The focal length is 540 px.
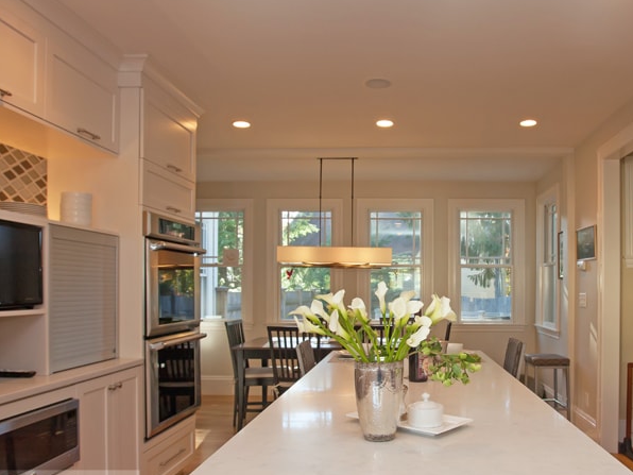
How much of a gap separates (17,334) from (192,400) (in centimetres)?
143

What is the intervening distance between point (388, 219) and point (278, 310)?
171cm

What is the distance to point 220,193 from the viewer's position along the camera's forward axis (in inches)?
273

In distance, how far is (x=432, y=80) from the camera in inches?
128

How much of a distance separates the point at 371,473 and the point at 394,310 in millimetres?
416

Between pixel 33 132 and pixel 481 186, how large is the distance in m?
4.90

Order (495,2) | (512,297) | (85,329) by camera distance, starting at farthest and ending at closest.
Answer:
1. (512,297)
2. (85,329)
3. (495,2)

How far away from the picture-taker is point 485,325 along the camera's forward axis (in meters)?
6.26

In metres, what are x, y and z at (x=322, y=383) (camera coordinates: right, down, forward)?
(0.03, 0.64, 2.35)

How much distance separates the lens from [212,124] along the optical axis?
4.52m

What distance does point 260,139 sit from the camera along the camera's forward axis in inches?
192

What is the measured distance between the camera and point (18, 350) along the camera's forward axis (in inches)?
101

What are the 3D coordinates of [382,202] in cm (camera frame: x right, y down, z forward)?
(83, -42, 658)

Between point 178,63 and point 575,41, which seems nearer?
point 575,41

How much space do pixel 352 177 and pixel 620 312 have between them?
122 inches

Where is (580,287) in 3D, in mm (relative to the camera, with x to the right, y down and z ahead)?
(2293, 427, 4368)

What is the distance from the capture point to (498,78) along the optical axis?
315 cm

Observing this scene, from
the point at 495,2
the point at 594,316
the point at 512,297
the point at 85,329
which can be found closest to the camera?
the point at 495,2

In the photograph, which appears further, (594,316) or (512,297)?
(512,297)

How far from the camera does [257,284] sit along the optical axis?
6662 millimetres

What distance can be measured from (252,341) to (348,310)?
4.72m

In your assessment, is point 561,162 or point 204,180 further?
point 204,180

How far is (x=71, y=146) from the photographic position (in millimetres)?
3081
